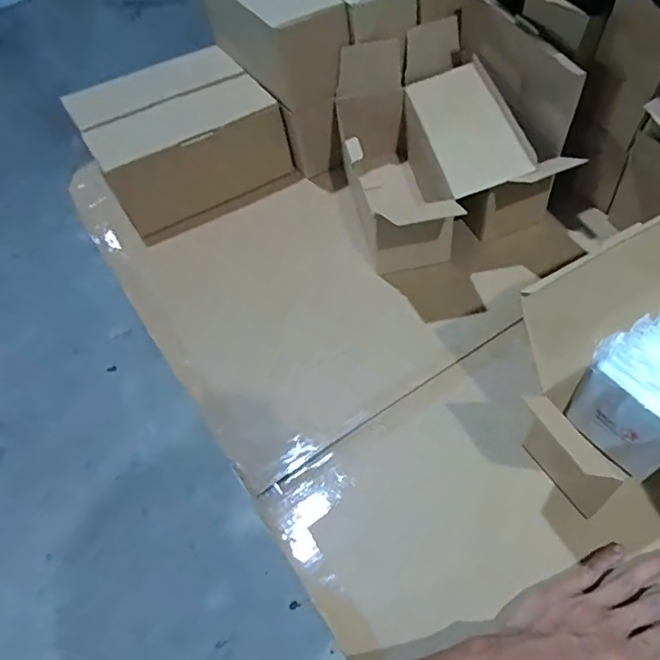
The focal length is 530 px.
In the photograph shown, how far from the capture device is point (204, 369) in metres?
0.544

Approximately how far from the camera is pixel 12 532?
4.305 feet

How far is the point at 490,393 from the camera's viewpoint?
0.511m

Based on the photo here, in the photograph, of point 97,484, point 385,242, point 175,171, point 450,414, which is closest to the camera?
point 450,414

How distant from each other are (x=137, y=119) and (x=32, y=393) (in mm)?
1094

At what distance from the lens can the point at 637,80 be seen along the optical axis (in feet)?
1.725

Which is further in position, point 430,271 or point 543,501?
point 430,271

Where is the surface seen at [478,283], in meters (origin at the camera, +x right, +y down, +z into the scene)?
(0.176, -0.052, 0.597)

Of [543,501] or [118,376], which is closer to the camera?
[543,501]

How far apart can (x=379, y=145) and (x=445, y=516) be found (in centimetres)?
51.6

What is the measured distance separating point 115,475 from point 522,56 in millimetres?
1280

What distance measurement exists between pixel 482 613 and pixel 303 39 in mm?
622

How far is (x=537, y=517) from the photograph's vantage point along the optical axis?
16.92 inches

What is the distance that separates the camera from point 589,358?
0.413 m

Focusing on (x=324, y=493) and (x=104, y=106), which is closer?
(x=324, y=493)

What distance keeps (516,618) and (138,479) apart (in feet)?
3.870

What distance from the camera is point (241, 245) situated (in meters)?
0.739

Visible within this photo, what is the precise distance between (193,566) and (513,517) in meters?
0.969

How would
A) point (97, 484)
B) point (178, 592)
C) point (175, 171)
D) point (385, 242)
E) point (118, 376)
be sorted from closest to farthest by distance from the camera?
1. point (385, 242)
2. point (175, 171)
3. point (178, 592)
4. point (97, 484)
5. point (118, 376)

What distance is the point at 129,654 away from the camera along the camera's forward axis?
1.160 metres

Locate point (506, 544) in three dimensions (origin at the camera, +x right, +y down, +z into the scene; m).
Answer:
(0.152, 0.184, 0.420)

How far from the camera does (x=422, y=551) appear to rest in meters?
0.427

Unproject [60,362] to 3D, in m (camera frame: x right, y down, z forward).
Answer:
(-0.732, 0.100, 1.606)
